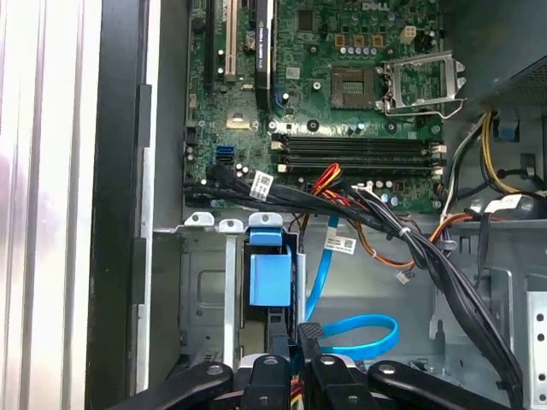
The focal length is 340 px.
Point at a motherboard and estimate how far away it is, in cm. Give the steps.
Location: (293, 77)
Edges: (188, 100), (433, 106)
Apparent span = sqrt((433 - 188)^2 + (106 - 100)^2) = 245 px
True span ≈ 23.1 cm
Depth = focal length * true span / apparent span = 340 * 23.1 / 245 = 32.1 cm
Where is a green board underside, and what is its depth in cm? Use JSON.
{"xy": [346, 19], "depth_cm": 33.4}
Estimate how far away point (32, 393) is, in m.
0.33
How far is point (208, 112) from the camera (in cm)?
32.5
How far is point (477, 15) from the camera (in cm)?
28.8
